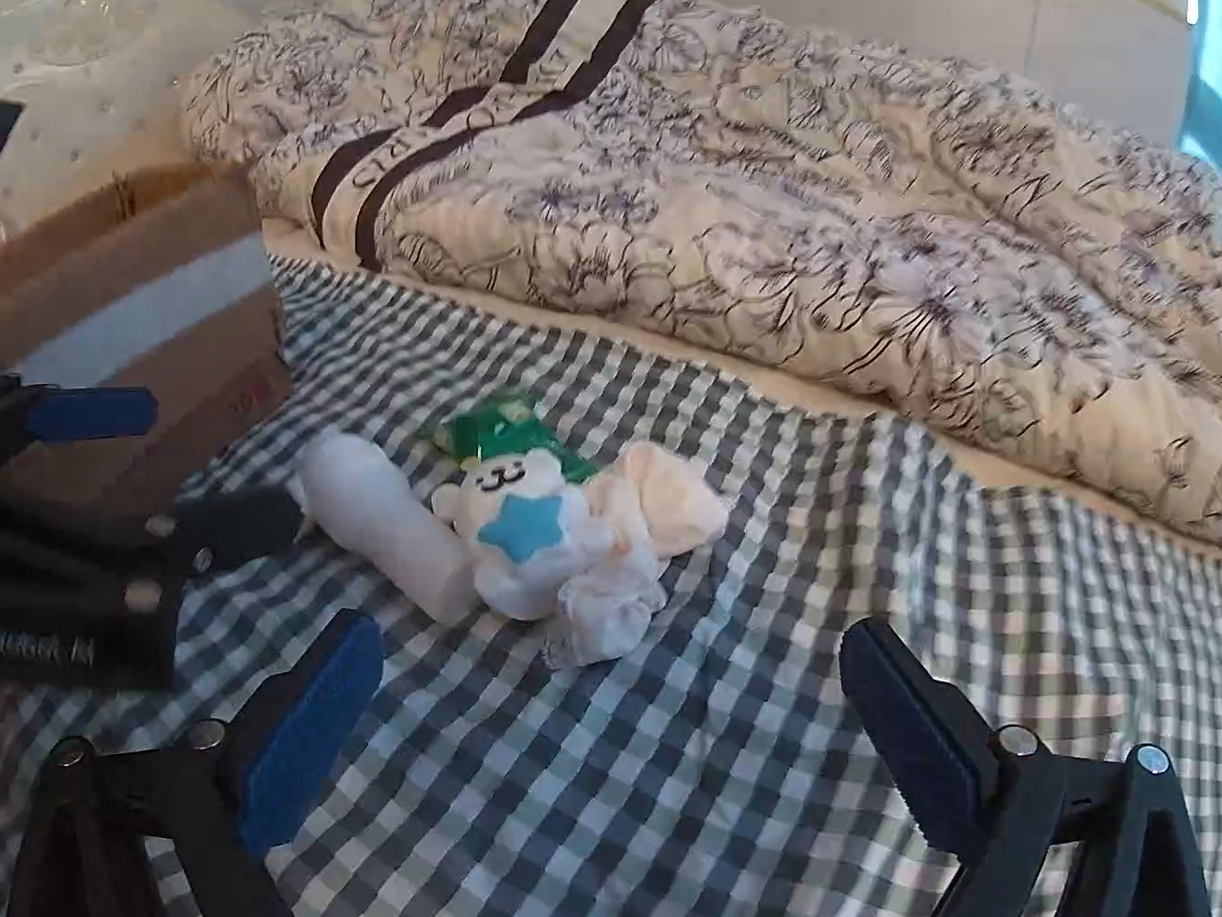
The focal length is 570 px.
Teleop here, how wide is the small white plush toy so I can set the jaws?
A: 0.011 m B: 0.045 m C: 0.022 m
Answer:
B
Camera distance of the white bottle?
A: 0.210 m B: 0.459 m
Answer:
A
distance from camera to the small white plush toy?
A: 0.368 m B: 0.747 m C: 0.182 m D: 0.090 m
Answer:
C
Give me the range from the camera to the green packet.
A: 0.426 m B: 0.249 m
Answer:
B
